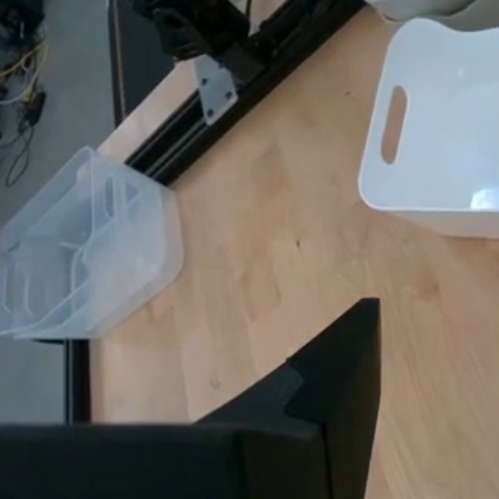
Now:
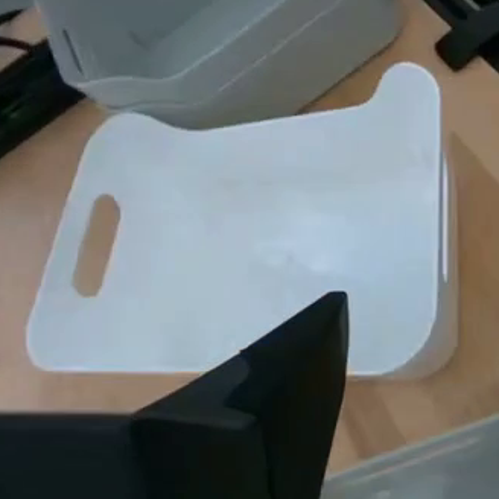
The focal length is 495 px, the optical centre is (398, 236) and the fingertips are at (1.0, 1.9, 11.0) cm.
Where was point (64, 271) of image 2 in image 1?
[376, 144]
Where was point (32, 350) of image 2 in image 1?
[363, 194]
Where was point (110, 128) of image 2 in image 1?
[403, 35]
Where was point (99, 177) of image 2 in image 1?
[397, 71]
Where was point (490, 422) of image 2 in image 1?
out of view
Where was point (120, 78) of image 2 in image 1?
out of view
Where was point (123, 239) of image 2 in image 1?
[411, 123]
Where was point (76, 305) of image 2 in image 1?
[385, 171]
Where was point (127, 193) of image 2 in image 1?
[415, 86]
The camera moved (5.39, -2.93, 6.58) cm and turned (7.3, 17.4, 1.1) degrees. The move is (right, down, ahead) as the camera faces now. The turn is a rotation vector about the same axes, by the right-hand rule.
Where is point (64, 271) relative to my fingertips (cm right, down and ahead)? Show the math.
Match in image 1: (376, 144)
Lens distortion: small
With the camera's turn undone = (376, 144) rotated by (-7.3, -17.4, -1.1) degrees = (219, 207)
Parallax in x = 219 − 64 = 155 px
Pixels from centre = 219 − 398 = -179 px
Depth = (focal length × move right − pixels from centre × move ahead) / parallax = (495 × 5.39 − (-179) × 6.58) / 155 = (2668.05 − (-1177.82)) / 155 = 3845.87 / 155 = 24.8 cm
Right of the camera ≈ -16.9 cm
Down from the camera ≈ 1.8 cm
From the fingertips = (right, down, depth) − fingertips = (-16.9, 1.8, 24.8) − (1.0, 1.9, 11.0) = (-17.9, -0.1, 13.8) cm
Is that point where the fingertips would close? no
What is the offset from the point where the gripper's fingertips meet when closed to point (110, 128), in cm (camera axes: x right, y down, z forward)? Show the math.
Match in image 1: (403, 35)
Lens distortion: small
With the camera's turn undone = (403, 35) rotated by (-7.3, -17.4, -1.1) degrees = (248, 100)
Parallax in x = 248 − 110 = 138 px
Pixels from centre = 248 − 398 = -150 px
Depth = (focal length × move right − pixels from centre × move ahead) / parallax = (495 × 5.39 − (-150) × 6.58) / 138 = (2668.05 − (-987)) / 138 = 3655.05 / 138 = 26.5 cm
Right of the camera ≈ -15.6 cm
Down from the camera ≈ -5.8 cm
From the fingertips = (right, down, depth) − fingertips = (-15.6, -5.8, 26.5) − (1.0, 1.9, 11.0) = (-16.6, -7.7, 15.5) cm
Is that point where the fingertips would close? no
